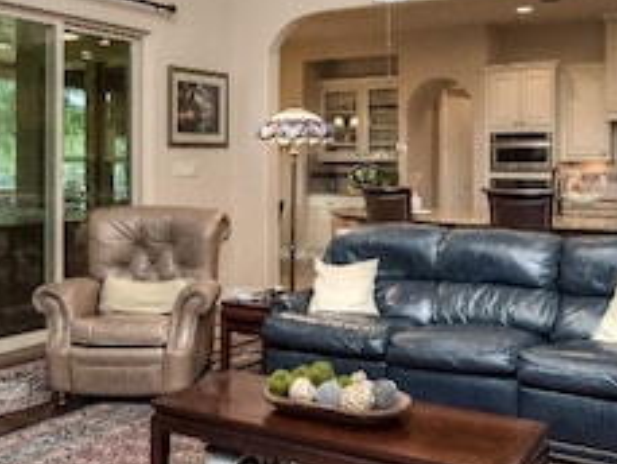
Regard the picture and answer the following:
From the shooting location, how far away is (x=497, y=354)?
11.9 feet

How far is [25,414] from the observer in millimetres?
4193

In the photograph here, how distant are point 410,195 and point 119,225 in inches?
84.9

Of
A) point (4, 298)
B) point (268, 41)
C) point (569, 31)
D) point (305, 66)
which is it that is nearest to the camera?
point (4, 298)

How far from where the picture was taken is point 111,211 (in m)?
4.95

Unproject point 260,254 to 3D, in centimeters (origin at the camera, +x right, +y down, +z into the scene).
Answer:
(-43, 19, 724)

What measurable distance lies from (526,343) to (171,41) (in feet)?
13.5

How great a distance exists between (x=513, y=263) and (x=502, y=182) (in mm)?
4986

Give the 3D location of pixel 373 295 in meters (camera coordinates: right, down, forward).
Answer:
(0.36, 0.34, 4.47)

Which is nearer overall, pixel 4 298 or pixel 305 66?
pixel 4 298

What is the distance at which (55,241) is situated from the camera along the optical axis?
5.81 meters

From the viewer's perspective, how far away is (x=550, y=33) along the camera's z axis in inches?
357

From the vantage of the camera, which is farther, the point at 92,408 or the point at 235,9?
the point at 235,9

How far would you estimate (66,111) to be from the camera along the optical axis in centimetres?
588

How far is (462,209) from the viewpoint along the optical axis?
10.0 metres

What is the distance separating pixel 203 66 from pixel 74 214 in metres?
1.77

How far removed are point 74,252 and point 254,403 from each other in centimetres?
340

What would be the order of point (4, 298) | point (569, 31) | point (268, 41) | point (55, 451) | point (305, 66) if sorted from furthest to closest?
point (305, 66) > point (569, 31) > point (268, 41) > point (4, 298) > point (55, 451)

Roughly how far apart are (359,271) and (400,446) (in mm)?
1969

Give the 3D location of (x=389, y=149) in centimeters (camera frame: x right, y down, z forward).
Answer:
(104, -107, 1025)

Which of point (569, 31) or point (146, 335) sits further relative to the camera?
point (569, 31)

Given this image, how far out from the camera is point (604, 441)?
3.40m

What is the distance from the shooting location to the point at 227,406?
117 inches
